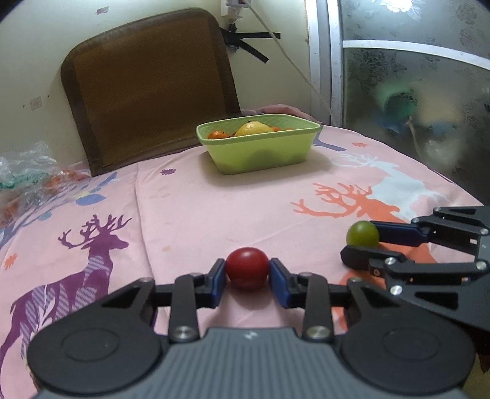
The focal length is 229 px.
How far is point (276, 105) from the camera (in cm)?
57.2
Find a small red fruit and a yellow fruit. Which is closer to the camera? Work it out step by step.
Small red fruit: pixel (247, 267), depth ≈ 13.8 cm
Yellow fruit: pixel (253, 128), depth ≈ 29.4 cm
Compare the depths: 13.8 < 29.4
Answer: small red fruit
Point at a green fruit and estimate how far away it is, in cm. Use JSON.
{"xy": [362, 234], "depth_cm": 16.1}
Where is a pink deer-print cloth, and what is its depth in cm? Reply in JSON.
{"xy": [189, 215], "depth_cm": 23.2}
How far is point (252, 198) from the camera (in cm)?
25.0
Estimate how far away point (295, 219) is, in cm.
21.4
